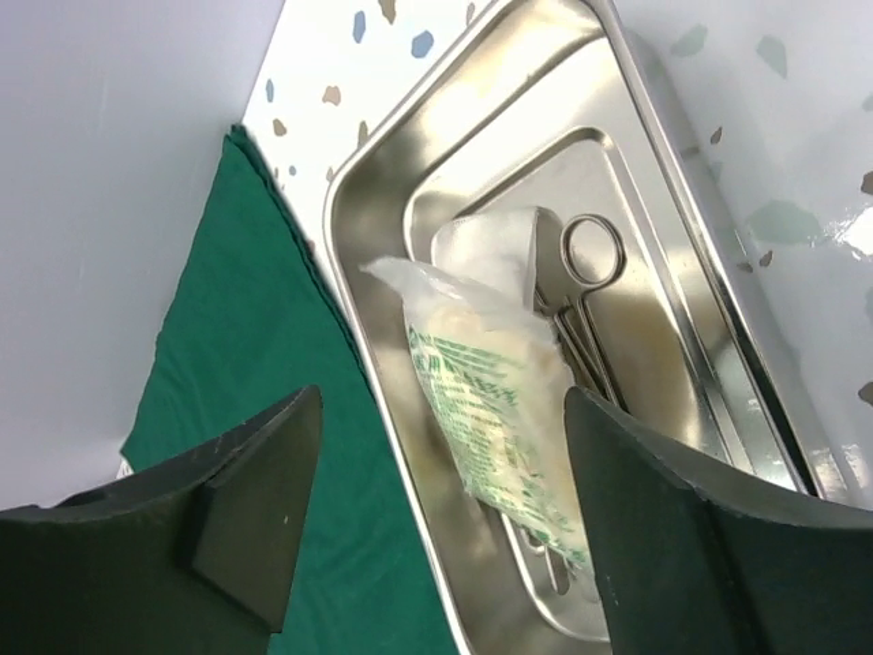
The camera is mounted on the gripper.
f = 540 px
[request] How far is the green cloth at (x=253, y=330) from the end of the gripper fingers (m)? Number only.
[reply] 0.301
